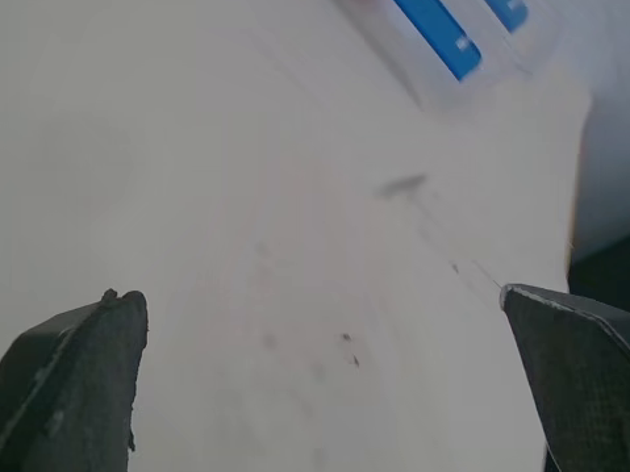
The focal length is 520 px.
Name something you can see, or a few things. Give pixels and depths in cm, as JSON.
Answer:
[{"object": "box", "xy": [425, 3], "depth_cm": 39.3}]

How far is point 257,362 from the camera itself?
183 mm

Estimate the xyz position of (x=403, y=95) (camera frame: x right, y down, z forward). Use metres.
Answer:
(0.058, -0.093, 0.355)

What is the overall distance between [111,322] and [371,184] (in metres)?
0.21

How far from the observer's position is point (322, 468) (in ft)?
0.57

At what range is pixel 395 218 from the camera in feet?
0.92

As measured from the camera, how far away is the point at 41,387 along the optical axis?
5.9 centimetres

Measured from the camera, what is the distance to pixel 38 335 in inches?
2.68

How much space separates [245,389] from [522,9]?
46.9 centimetres

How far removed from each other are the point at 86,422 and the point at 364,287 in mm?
178

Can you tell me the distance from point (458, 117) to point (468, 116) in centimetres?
1.5

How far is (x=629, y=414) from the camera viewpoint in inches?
2.66

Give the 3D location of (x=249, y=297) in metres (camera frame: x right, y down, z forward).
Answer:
(-0.025, 0.024, 0.196)

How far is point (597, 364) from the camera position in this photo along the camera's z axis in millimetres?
74

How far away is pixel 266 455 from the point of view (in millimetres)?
162

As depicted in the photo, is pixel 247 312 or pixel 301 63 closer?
pixel 247 312

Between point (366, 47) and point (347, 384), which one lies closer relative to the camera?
point (347, 384)

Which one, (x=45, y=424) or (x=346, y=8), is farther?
(x=346, y=8)
